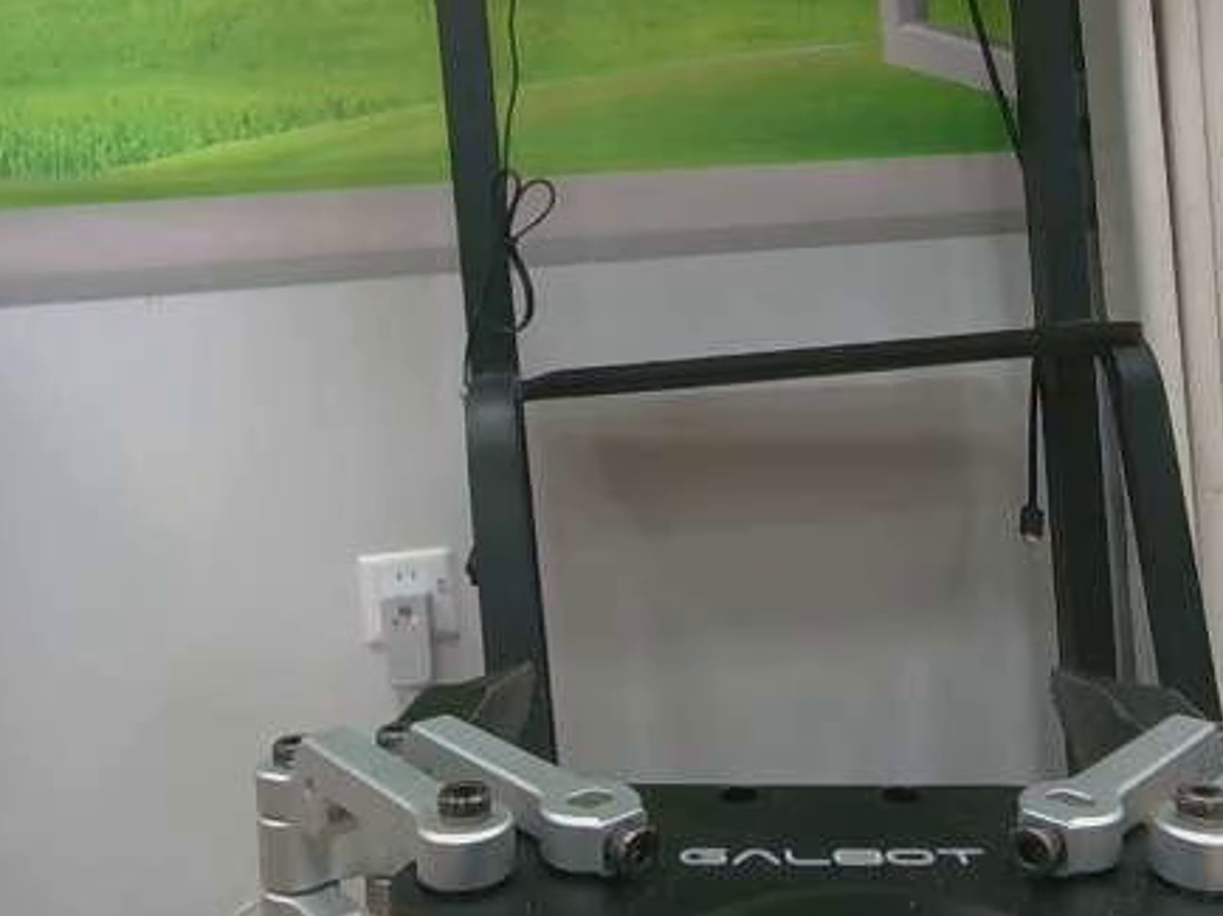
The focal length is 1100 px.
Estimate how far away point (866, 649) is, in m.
1.13
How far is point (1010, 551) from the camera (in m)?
1.16
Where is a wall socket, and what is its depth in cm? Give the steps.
Location: (404, 570)
Endpoints: (361, 602), (454, 592)
Apparent span = √((454 - 361)² + (602 - 592)²) = 94 px
Actual span ≈ 8.4 cm
Distance from the camera = focal length × actual span / apparent span = 1100 × 8.4 / 94 = 98.3 cm
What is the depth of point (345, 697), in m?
1.02
